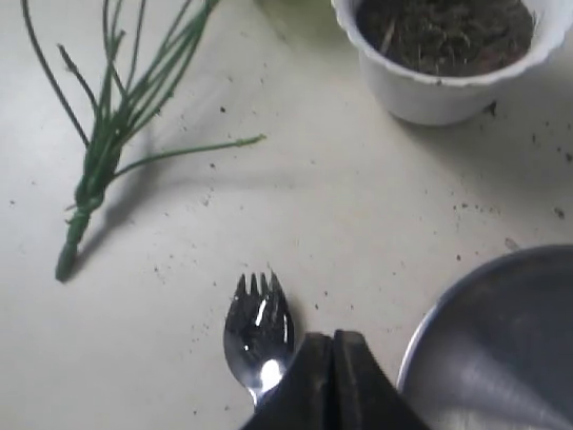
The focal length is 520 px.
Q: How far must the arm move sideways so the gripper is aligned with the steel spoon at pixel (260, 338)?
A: left by 3.8cm
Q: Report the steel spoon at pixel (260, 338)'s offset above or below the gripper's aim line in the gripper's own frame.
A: down by 8.0cm
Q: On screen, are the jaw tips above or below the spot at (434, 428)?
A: above
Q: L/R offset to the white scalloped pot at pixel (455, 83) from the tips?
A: right by 6.0cm
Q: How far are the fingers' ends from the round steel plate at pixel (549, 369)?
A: approx. 19.6cm
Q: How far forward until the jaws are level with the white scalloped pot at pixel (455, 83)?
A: approx. 15.6cm
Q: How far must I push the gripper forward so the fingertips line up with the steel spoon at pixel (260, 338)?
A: approx. 14.0cm
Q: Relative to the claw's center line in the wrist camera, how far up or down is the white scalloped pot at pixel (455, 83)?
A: up by 5.1cm
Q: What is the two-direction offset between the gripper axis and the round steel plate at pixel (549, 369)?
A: right by 11.4cm, down by 9.3cm
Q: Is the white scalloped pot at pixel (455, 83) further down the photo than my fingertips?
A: no
